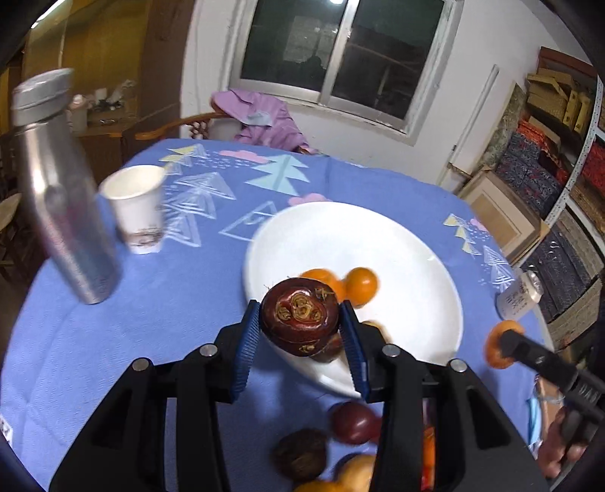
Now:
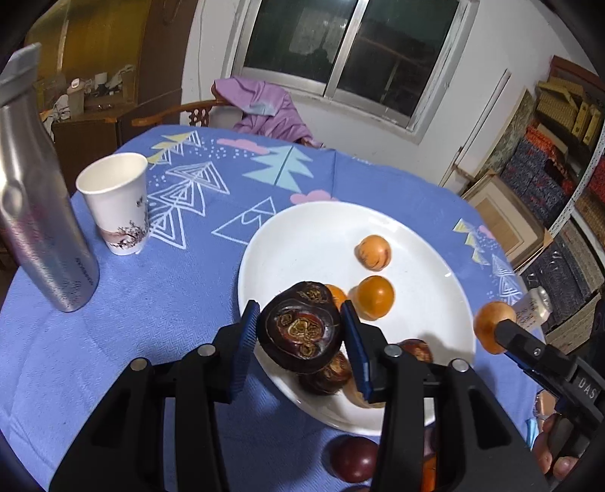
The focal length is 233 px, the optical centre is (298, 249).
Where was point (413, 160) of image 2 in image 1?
[409, 162]
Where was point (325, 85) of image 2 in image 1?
[319, 93]
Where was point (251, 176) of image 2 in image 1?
[253, 183]
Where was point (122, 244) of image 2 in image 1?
[141, 244]
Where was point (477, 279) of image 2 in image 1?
[467, 268]
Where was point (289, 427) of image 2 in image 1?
[293, 395]
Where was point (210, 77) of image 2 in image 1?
[207, 90]
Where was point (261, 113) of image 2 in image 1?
[259, 124]
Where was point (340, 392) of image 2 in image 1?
[338, 361]
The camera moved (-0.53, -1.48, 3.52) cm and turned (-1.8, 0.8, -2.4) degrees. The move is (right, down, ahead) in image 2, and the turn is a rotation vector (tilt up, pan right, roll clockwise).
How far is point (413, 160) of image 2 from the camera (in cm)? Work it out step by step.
In image 1: (409, 162)
Lens distortion: too large to triangulate
Depth by eye ≈ 121.6 cm
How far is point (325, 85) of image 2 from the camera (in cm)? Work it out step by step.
In image 1: (319, 93)
Lens distortion: too large to triangulate
Depth by eye ≈ 105.8 cm
